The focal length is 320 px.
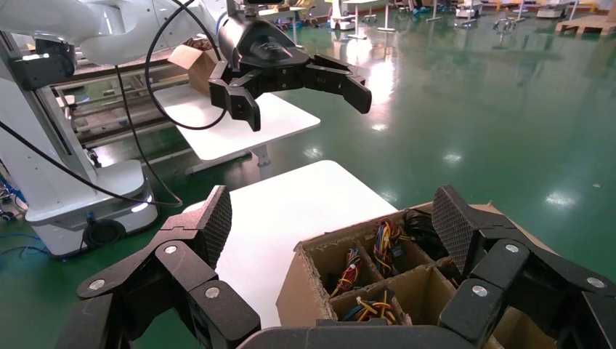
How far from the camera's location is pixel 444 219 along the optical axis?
13.5cm

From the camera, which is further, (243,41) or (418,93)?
(418,93)

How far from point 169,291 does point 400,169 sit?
1986 millimetres

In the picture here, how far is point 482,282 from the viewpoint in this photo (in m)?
0.08

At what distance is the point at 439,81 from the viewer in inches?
127.15

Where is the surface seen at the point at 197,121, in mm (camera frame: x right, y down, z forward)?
(-513, -258, 1439)

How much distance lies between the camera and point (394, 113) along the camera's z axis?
104.35 inches

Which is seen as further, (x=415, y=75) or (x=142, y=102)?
(x=415, y=75)

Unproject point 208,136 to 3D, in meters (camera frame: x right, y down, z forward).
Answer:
(-0.413, -0.168, 1.283)

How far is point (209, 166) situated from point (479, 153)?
1.80 meters

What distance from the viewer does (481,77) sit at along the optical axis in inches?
127.52

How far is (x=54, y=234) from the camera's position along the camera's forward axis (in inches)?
55.01

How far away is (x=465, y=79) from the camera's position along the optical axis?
321.4 cm

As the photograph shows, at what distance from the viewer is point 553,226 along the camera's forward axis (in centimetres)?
152.2

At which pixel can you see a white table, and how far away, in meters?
(280, 123), 1.347 meters

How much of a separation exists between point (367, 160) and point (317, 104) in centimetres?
102.6

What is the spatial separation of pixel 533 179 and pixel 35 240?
8.983 ft
